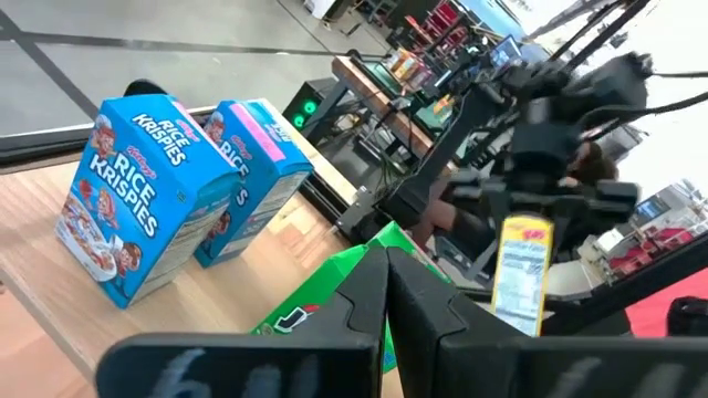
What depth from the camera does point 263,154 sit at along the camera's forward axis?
0.803ft

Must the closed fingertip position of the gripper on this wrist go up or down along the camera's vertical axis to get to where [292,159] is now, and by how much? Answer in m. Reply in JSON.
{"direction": "up", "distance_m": 0.049}

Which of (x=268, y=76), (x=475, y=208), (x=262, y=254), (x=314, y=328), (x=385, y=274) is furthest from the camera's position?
(x=268, y=76)

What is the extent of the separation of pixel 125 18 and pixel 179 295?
279.5 centimetres

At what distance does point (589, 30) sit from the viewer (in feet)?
6.890

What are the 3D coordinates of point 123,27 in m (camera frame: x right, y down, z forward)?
(-1.478, -1.111, 2.249)

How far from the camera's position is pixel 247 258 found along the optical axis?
337 mm

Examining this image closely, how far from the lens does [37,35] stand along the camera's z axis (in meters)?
1.751

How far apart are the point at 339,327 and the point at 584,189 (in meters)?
0.386

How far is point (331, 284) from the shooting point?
0.226 metres

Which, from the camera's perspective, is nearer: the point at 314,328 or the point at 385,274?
the point at 314,328

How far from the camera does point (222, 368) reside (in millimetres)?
35

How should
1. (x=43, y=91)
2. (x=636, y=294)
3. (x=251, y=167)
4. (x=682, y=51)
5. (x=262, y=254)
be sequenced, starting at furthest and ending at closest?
(x=682, y=51) → (x=43, y=91) → (x=636, y=294) → (x=262, y=254) → (x=251, y=167)

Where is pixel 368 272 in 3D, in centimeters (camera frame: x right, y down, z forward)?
(0.3, 1.7, 8.5)

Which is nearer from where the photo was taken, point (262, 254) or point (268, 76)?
point (262, 254)

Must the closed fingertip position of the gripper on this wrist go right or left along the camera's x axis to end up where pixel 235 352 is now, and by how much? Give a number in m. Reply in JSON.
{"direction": "left", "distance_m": 0.022}

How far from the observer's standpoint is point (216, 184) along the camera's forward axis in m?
0.189

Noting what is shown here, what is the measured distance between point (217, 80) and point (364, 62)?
126.8 cm

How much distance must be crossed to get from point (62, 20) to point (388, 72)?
1.806 meters

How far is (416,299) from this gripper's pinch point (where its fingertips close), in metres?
0.037

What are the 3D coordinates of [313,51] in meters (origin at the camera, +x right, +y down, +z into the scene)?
(-0.528, -1.861, 4.414)

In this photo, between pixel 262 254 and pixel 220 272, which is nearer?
pixel 220 272

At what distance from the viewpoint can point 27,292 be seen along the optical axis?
0.210 m

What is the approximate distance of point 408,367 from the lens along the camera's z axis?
0.259 ft

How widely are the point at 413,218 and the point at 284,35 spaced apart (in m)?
4.071

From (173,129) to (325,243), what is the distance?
1.648ft

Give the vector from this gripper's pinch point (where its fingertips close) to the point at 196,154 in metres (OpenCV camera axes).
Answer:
(-0.095, -0.044, 0.079)
